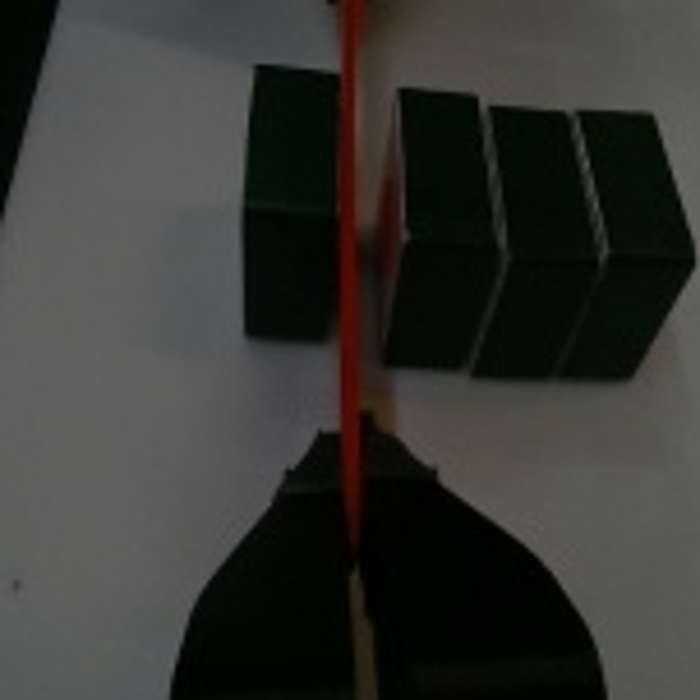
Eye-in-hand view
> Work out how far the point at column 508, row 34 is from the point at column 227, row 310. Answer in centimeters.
Roughly 13.1 centimeters in a straight line.
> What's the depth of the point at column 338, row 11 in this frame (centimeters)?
24.7 centimeters or so.
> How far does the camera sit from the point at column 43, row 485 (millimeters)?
Depth: 162 millimeters.
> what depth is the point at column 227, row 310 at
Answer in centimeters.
Roughly 18.8 centimeters.
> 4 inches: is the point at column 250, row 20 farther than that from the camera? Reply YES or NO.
YES
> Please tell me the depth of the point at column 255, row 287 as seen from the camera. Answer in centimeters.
About 17.3 centimeters from the camera.
